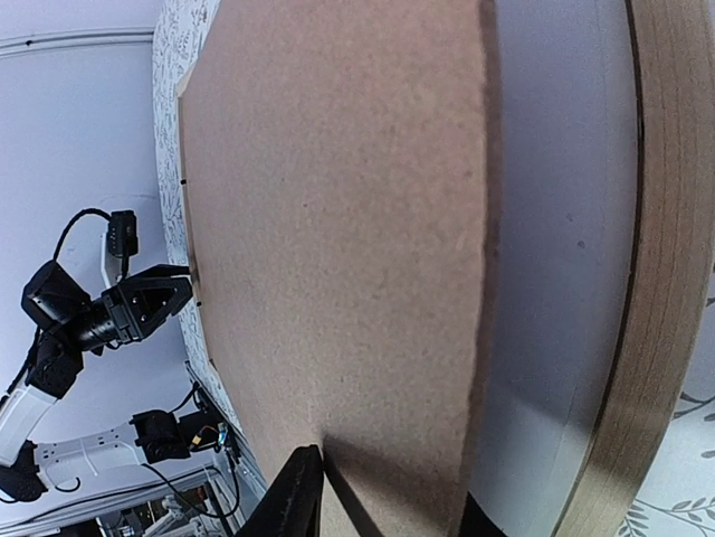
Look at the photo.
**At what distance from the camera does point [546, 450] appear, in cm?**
The camera is 10.3 cm from point [546, 450].

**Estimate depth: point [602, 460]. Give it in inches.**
I'd estimate 3.5 in.

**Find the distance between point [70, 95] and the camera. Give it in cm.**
It's 56.7 cm away.

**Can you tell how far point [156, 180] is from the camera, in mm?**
It's 705 mm away.

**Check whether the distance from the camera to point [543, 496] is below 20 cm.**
yes

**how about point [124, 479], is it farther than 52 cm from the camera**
yes

